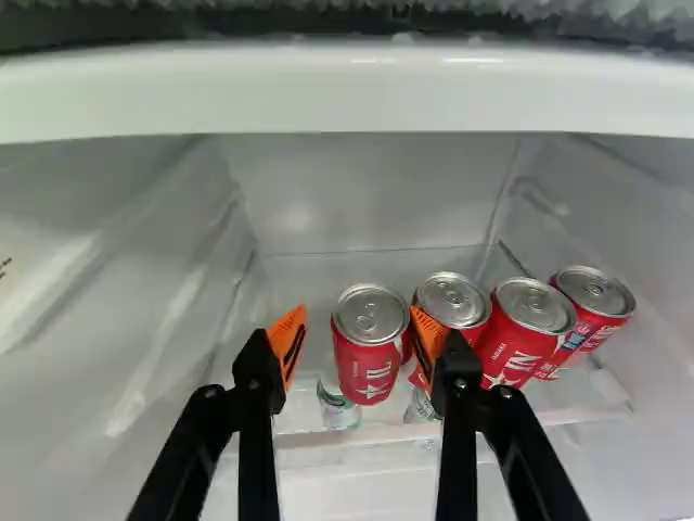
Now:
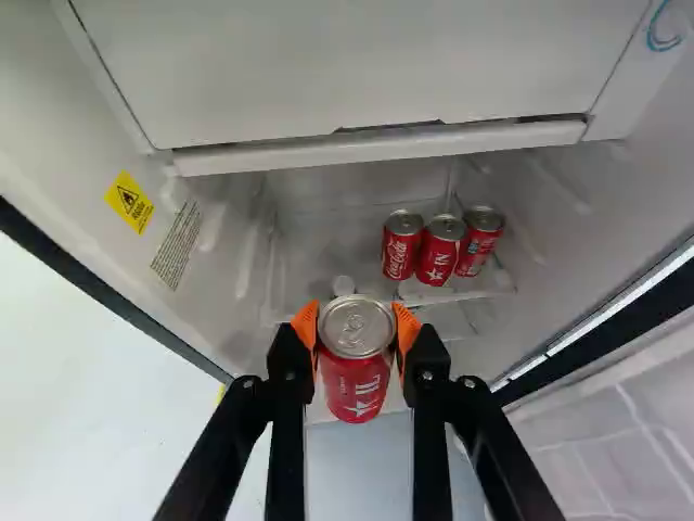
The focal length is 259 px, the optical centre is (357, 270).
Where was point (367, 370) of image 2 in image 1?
moved
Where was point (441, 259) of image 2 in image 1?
[522, 362]
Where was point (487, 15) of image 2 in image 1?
out of view
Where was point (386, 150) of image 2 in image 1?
[504, 84]
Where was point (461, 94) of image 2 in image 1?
out of view
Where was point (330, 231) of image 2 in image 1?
[326, 282]
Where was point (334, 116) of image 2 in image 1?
out of view
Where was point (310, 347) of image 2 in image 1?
on the gripper
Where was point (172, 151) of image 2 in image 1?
out of view
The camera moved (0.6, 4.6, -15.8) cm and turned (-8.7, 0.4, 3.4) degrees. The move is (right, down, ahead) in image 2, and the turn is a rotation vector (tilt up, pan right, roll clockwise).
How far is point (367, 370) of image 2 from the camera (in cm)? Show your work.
Same point in image 1: it moved, so can't triangulate
Depth: about 16.2 cm
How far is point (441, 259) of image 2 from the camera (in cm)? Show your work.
Same point in image 1: (522, 362)
Lens distortion: small
Corrected for the turn = (522, 362) rotated by (8.7, -0.4, -3.4) degrees = (517, 310)
Parallax in x = 517 - 441 = 76 px
Pixels from centre = 517 - 357 = 160 px
Depth = (focal length * move right - pixels from centre * move ahead) / parallax = (259 * 0.6 - 160 * (-15.8)) / 76 = (155.4 - (-2528)) / 76 = 2683.4 / 76 = 35.3 cm
